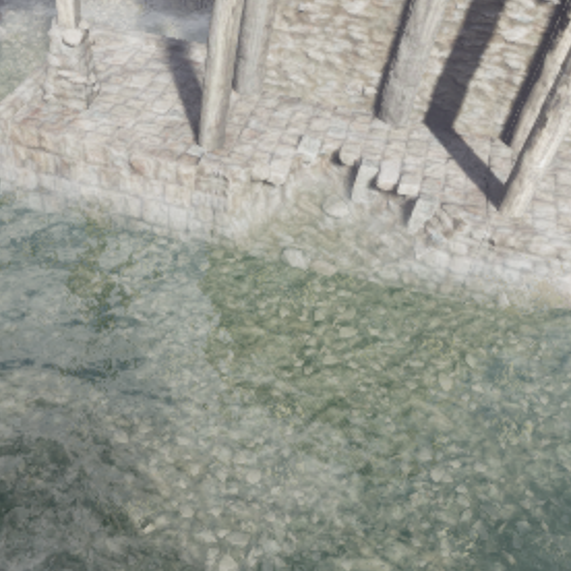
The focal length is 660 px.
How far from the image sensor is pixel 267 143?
1132 centimetres

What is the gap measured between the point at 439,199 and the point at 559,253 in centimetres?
181

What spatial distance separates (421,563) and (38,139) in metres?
8.54

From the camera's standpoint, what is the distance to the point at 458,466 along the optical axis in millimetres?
8694

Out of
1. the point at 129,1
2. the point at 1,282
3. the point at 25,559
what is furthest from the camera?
the point at 129,1

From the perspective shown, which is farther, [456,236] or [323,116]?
[323,116]

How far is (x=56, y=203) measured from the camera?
11.6 metres

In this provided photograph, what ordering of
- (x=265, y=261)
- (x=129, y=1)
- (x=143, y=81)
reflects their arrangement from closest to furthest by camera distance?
(x=265, y=261), (x=143, y=81), (x=129, y=1)

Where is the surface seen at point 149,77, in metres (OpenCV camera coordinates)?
(-2.58, -3.78, 12.39)

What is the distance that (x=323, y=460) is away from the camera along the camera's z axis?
844 cm

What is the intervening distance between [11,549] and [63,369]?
278 centimetres

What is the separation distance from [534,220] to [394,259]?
203cm

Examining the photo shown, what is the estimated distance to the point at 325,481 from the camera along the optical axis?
8.24 metres

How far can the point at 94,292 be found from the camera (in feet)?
33.4

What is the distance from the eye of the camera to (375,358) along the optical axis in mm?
9850

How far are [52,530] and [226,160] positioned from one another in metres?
6.15

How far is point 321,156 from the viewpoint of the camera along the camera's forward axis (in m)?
11.5

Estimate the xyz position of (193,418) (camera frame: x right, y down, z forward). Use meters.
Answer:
(-1.26, 1.79, 8.63)

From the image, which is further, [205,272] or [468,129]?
[468,129]

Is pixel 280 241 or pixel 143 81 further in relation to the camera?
pixel 143 81

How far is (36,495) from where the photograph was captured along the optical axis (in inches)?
292

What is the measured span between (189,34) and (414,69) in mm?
6688

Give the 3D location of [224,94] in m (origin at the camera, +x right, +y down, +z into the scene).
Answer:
(-1.02, -2.87, 10.43)
